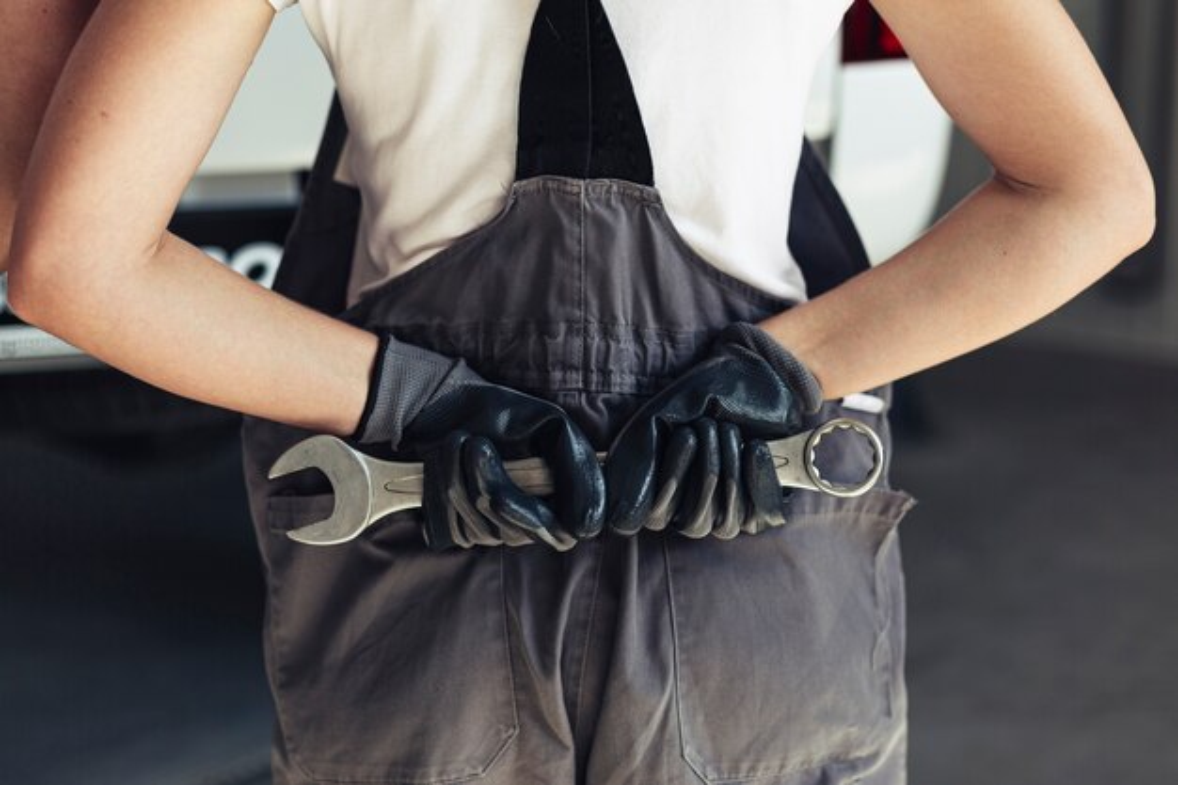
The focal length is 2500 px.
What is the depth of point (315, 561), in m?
1.551
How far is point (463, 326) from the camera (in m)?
1.521
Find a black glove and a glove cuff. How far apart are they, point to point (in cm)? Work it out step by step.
Black glove: pixel (475, 448), depth ≈ 146.2 cm
Glove cuff: pixel (403, 388), depth ≈ 149.2 cm
Difference in the image plane ≈ 5.7 cm
Depth difference = 149.2 - 146.2 = 3.0 cm
Distance = √(difference in the image plane² + depth difference²) = √(5.7² + 3.0²) = 6.4 cm
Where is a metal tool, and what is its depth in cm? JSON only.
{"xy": [529, 475], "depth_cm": 148.3}
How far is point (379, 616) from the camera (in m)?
1.525
